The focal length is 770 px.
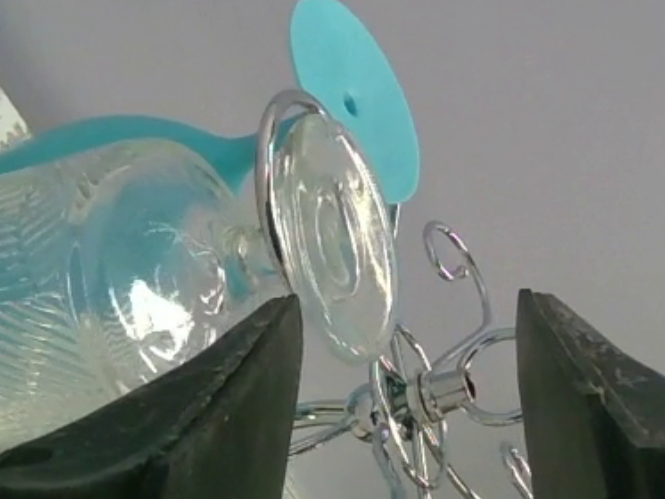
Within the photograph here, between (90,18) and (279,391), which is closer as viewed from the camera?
(279,391)

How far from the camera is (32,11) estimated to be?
61.4 cm

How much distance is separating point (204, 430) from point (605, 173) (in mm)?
606

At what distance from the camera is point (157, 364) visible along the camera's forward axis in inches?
6.76

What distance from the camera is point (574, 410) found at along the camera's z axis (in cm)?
9.2

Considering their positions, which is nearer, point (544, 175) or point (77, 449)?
point (77, 449)

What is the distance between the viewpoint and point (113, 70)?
0.635 metres

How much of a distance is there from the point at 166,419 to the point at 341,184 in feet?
0.319

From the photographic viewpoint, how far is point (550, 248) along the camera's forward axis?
0.680 metres

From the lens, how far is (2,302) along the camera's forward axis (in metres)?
0.168

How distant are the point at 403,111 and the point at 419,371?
0.096m

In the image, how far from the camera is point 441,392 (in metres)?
0.249

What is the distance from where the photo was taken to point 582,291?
0.700 metres

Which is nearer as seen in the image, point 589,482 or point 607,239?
point 589,482

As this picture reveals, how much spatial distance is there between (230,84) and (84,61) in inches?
4.58

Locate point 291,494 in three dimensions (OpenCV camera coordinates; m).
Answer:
(-0.042, 0.273, 0.883)

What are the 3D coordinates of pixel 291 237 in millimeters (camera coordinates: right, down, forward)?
(-8, -3, 160)

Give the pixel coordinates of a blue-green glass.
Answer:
(353, 86)
